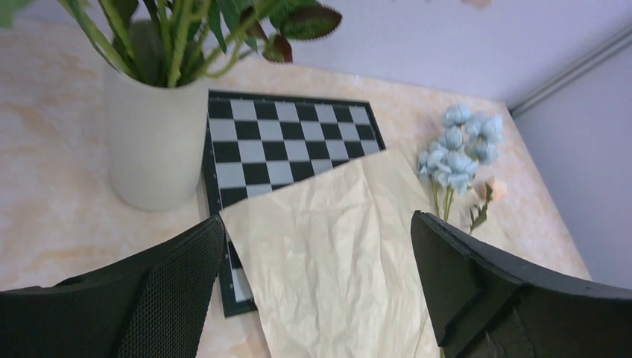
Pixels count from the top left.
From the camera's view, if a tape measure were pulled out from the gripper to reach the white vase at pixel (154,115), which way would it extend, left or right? left
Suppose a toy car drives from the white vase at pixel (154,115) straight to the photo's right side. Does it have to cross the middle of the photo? yes
